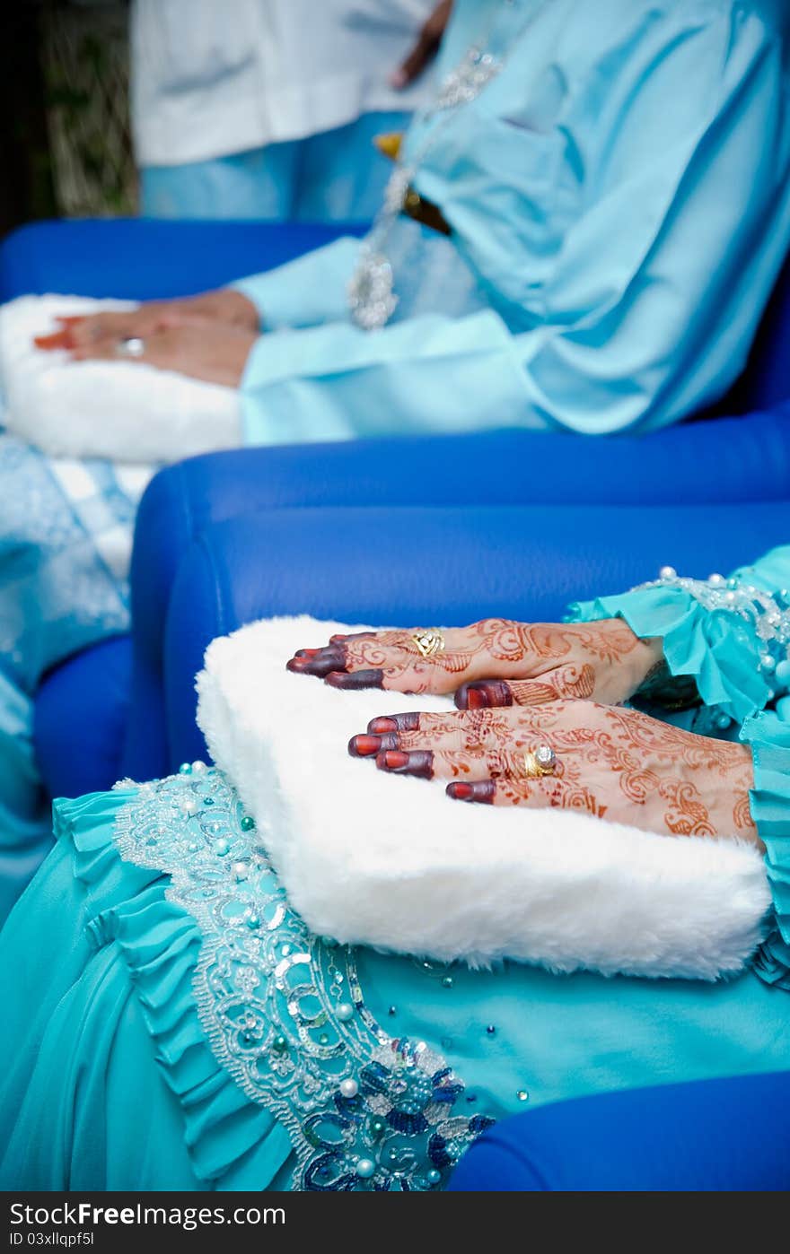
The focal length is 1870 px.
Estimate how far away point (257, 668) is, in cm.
101.4
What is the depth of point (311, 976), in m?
0.90
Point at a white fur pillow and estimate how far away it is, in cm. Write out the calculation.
Pixel: (453, 848)
Edges: (202, 727), (740, 963)
Size in the image = sqrt((740 - 202)**2 + (963 - 727)**2) = 587 px
Physical size ~ 28.0 cm
Distance = focal length * physical size / size in the image = 1870 * 28.0 / 587 = 89.2 cm
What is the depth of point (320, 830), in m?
0.87
